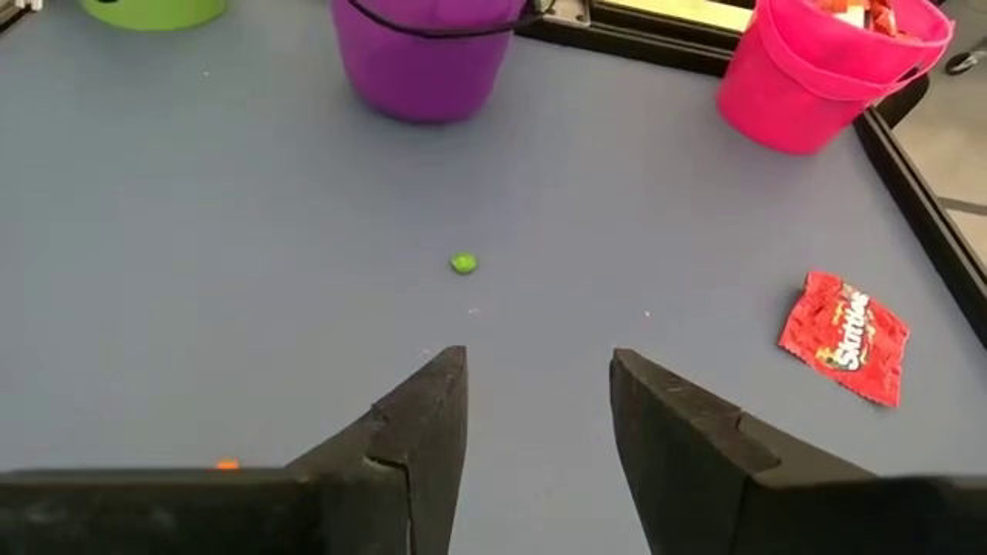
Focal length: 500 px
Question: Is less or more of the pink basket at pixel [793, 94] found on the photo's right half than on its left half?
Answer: More

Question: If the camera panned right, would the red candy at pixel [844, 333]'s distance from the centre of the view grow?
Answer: No

